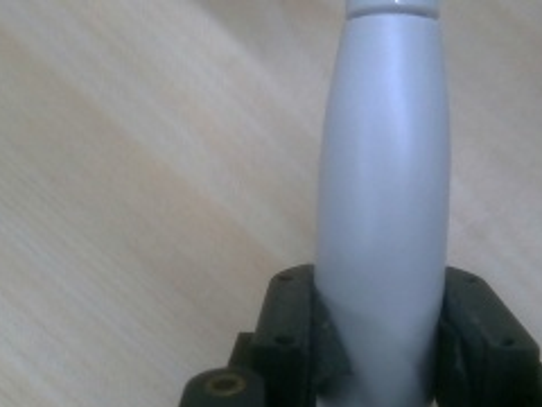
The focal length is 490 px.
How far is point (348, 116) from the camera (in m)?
0.08
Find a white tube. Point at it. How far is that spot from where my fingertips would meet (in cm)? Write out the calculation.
Where the fingertips would meet: at (365, 299), depth ~ 11.2 cm
White tube: at (385, 152), depth ~ 8.2 cm
Forward = object depth - fingertip depth = 8.2 - 11.2 = -3.0 cm
Right of the fingertips ~ 0.1 cm
Down from the fingertips ~ -2.6 cm
Straight-line distance = sqrt(forward**2 + right**2 + down**2) = sqrt((-3.0)**2 + 0.1**2 + (-2.6)**2) = 4.0 cm
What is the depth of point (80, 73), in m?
0.16
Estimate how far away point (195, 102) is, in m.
0.16
